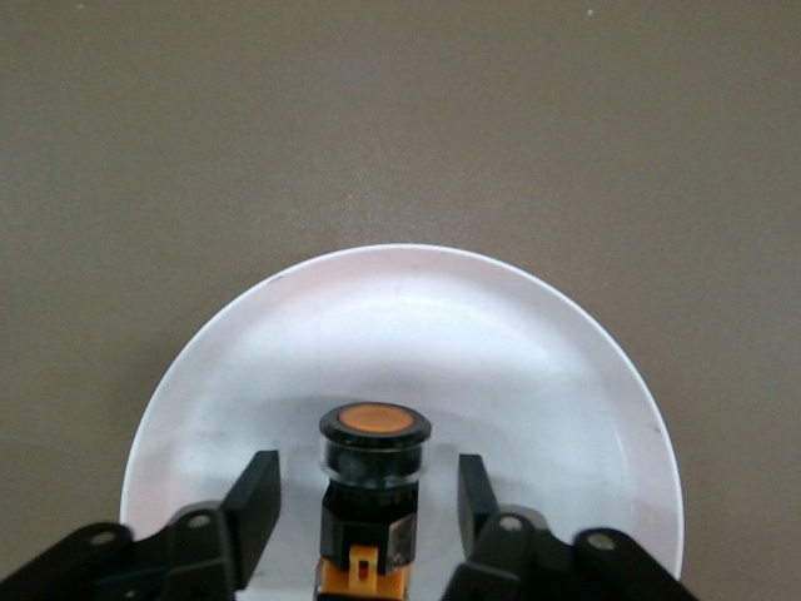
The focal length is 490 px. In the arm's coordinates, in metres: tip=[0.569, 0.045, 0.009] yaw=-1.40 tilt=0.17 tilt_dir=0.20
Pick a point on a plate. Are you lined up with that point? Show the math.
Plate: pixel (446, 332)
Where the gripper would land: (371, 478)
Offset right in the image ≈ 0.027 m
Offset up in the image ≈ 0.049 m
Image right, in the arm's axes = (cos(yaw), sin(yaw)) = (cos(-1.40), sin(-1.40)) = (0.170, -0.985)
Image up, in the arm's axes = (-sin(yaw), cos(yaw)) = (0.985, 0.170)
Move = offset right * image right + offset up * image up = 0.027 * (0.170, -0.985) + 0.049 * (0.985, 0.170) = (0.053, -0.018) m
New position = tip + move = (0.569, 0.045) + (0.053, -0.018) = (0.622, 0.027) m
Length of the move = sqrt(0.053^2 + (-0.018)^2) = 0.056 m
Lined up (within 0.02 m)? 0.056 >= 0.02, so no
